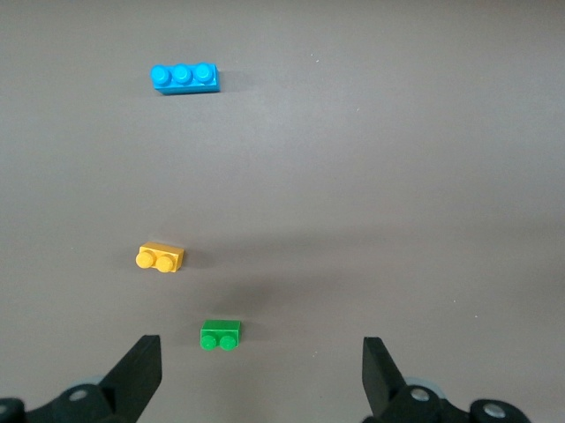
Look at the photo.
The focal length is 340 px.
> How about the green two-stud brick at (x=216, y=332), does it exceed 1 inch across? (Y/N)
Y
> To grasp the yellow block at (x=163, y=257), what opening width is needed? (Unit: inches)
2.6
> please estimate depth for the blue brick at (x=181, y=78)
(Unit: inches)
19.8
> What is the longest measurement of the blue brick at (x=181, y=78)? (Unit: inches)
3.8
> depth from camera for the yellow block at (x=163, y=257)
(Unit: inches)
21.1
